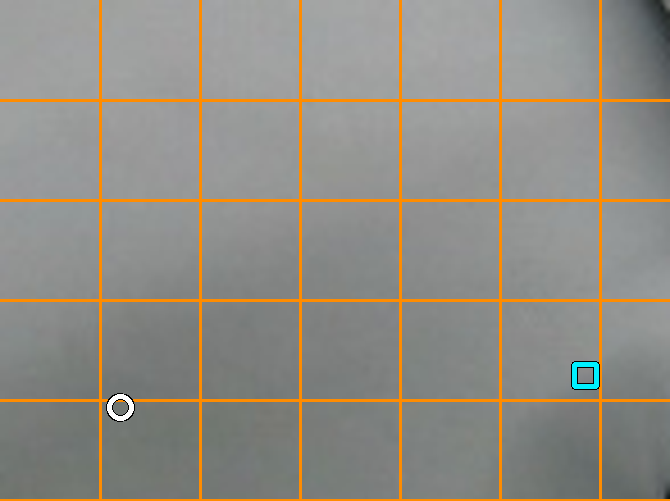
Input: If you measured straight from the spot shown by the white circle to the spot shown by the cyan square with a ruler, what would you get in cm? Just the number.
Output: 5.1
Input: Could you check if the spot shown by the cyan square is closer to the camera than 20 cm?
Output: yes
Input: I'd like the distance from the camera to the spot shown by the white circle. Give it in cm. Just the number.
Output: 10.5
